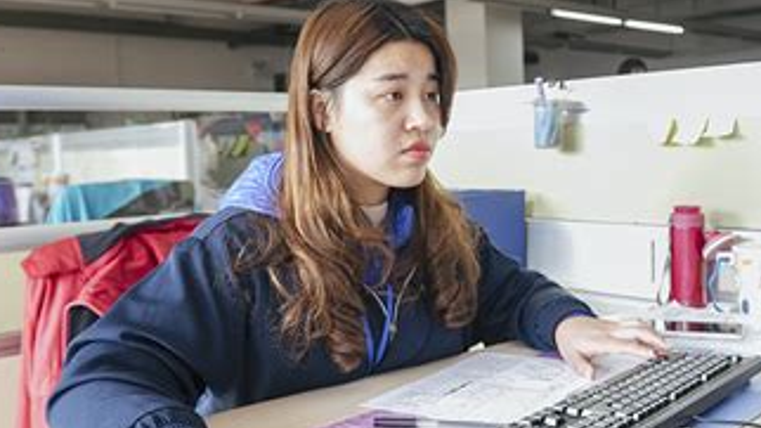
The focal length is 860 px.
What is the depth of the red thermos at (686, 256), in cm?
165.9
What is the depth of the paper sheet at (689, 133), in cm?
175.6
